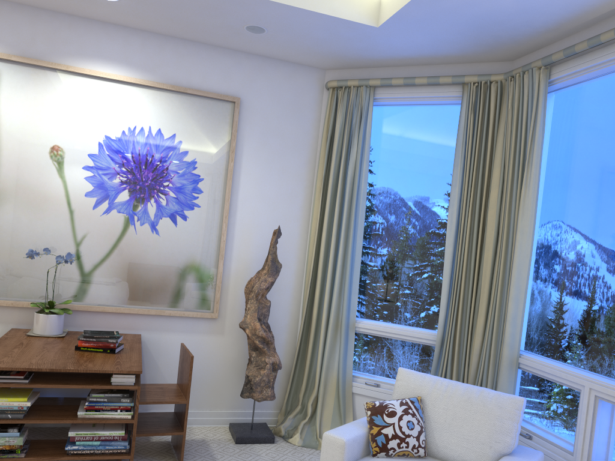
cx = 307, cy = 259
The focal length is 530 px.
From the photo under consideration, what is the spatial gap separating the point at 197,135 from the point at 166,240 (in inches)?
27.7

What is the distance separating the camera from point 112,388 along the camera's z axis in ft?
8.23

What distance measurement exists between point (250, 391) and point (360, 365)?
0.75 metres

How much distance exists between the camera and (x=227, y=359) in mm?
3595

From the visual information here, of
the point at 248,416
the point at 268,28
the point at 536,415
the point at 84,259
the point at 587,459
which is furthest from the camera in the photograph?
the point at 248,416

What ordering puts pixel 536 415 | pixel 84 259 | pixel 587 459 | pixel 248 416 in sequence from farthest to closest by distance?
pixel 248 416
pixel 84 259
pixel 536 415
pixel 587 459

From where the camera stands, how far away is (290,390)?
3.69m

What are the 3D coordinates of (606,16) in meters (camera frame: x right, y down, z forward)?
(1.40, -1.14, 2.49)

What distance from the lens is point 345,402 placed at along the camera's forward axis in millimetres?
3509

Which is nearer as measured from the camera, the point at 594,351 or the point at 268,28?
the point at 594,351

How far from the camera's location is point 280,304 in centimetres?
368

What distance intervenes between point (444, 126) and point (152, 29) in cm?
192

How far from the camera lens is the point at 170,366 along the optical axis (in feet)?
11.4

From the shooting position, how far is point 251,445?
3328 mm

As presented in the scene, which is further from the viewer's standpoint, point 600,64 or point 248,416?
point 248,416

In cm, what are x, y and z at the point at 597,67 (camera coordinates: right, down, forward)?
(140, -93, 257)

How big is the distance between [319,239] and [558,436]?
186 cm

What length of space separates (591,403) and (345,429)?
1.13m

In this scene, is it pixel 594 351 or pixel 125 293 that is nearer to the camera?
pixel 594 351

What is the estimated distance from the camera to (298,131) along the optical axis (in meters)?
3.65

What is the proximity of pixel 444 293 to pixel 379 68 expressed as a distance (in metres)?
1.54

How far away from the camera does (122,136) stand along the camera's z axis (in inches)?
130

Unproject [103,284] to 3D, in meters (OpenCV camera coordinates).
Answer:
(-1.27, 0.16, 3.32)
